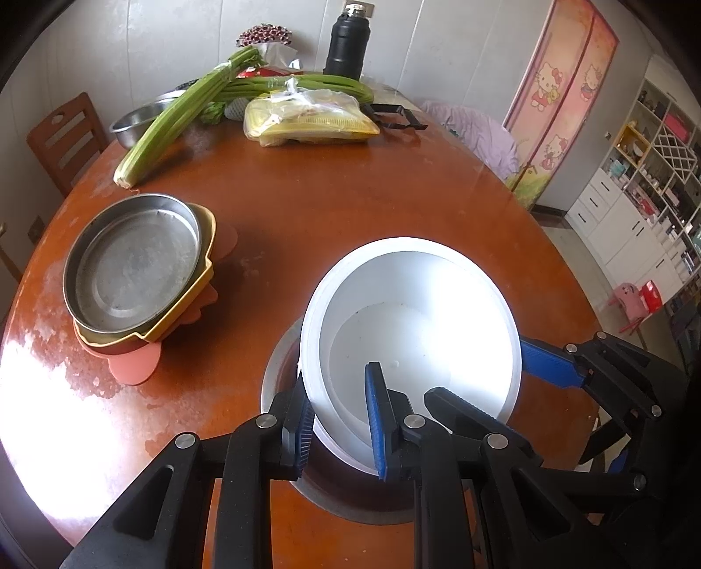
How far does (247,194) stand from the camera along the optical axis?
28.9 centimetres

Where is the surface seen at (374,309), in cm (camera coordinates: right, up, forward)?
(1.7, -0.6, 15.6)

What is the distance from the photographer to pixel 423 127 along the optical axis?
47.8 centimetres

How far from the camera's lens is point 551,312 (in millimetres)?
269

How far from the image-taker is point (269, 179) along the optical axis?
311mm

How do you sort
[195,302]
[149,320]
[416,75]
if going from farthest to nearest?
[416,75]
[195,302]
[149,320]

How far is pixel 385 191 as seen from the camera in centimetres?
33.4

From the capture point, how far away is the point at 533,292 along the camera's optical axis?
281 millimetres

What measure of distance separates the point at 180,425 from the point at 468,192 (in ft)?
1.547

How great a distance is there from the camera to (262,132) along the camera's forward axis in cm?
32.3

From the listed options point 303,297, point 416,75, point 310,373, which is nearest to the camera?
point 310,373

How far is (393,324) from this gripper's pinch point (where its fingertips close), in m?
0.043

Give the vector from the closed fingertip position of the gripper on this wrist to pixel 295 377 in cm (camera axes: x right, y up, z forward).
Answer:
(-2.7, -0.8, 1.3)

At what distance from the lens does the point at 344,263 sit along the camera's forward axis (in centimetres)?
11.8

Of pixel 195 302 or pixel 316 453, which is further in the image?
pixel 195 302

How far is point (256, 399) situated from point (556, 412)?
0.283 m

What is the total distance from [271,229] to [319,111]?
9.64 inches

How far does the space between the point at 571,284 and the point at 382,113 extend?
1.869 feet

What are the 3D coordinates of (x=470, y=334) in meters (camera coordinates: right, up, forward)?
(0.070, -0.020, 0.140)

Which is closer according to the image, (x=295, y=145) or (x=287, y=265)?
(x=287, y=265)

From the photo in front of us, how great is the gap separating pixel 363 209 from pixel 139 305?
0.829 ft

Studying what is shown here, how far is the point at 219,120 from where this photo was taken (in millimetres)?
409

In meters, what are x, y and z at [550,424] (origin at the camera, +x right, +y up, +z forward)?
(0.204, -0.124, 0.190)

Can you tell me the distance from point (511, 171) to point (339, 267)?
1.350m

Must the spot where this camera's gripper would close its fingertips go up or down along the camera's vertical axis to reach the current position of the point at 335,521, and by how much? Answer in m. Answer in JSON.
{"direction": "down", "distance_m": 0.110}

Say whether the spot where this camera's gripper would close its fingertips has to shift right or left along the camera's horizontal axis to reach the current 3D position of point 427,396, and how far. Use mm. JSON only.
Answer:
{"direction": "right", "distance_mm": 36}

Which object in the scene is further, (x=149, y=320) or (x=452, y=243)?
(x=452, y=243)
